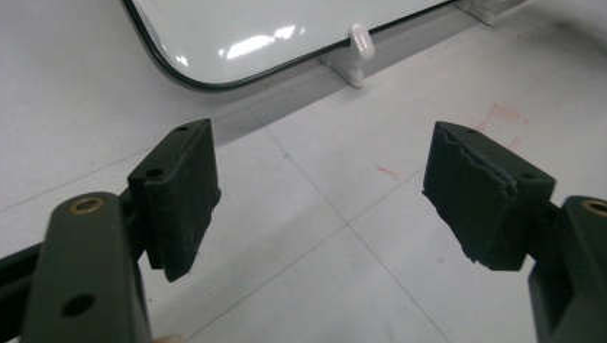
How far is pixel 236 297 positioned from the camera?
131 millimetres

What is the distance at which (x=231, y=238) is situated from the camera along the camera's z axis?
146 mm

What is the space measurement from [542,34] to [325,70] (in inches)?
9.07

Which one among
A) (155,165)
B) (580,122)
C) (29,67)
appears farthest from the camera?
(580,122)

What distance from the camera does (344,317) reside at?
132mm

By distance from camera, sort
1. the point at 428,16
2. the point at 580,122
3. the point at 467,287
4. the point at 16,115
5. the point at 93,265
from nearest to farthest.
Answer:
1. the point at 93,265
2. the point at 467,287
3. the point at 16,115
4. the point at 580,122
5. the point at 428,16

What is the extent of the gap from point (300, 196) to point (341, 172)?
28 millimetres

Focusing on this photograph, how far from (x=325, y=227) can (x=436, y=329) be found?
0.065 m

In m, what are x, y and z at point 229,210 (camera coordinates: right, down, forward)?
(-0.036, 0.019, 0.153)

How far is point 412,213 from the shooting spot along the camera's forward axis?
16.6cm

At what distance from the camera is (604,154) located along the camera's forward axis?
0.699ft

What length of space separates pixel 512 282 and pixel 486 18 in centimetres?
24.5

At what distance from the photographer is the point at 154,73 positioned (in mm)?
198

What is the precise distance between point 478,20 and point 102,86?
0.315m

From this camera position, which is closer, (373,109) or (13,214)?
(13,214)

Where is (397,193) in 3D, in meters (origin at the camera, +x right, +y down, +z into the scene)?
(0.051, 0.012, 0.171)

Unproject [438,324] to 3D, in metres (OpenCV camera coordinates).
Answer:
(0.058, 0.067, 0.136)

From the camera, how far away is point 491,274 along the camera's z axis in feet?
0.501

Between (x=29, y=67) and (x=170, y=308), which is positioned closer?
(x=170, y=308)

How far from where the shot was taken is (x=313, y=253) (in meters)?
0.146

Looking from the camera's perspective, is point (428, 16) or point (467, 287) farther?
point (428, 16)

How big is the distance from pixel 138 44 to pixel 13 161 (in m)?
0.105

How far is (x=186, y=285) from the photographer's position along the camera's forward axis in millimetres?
131
